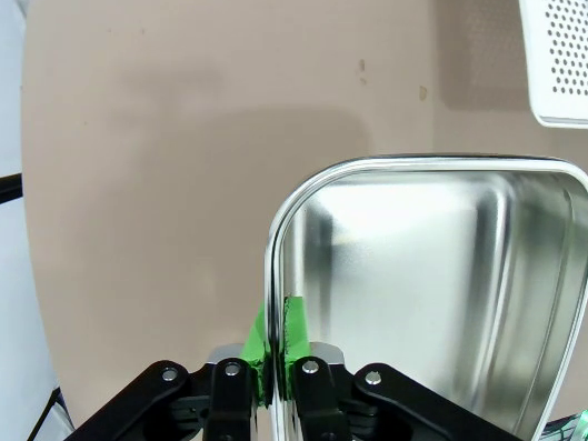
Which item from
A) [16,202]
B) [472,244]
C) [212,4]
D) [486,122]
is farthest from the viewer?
[16,202]

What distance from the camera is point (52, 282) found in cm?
35.4

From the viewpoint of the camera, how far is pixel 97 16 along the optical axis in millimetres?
298

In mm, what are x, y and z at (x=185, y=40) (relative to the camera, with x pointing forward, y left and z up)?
(309, 92, 152)

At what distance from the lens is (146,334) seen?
37.2 cm

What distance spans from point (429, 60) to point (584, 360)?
426 mm

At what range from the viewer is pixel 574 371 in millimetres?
413

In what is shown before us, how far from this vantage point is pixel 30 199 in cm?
33.4

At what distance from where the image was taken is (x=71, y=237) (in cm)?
34.5

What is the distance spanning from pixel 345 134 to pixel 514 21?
0.677 ft

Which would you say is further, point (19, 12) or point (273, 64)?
point (19, 12)

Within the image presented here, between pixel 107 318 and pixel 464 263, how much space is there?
32.8 centimetres

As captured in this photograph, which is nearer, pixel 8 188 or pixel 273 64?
pixel 273 64

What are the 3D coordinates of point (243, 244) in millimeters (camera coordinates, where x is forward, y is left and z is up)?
(354, 44, -22)

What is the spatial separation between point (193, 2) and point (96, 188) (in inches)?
7.28

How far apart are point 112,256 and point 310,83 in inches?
9.31

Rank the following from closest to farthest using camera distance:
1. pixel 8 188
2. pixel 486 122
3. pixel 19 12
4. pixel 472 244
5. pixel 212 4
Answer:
pixel 472 244 < pixel 212 4 < pixel 486 122 < pixel 8 188 < pixel 19 12

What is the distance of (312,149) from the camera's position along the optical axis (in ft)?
1.103

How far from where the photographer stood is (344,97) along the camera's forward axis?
327 millimetres

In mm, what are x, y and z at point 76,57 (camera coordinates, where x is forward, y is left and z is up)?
(306, 196, 146)

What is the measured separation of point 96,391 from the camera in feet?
1.270

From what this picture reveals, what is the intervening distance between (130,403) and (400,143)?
0.303 meters

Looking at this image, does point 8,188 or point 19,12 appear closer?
point 8,188
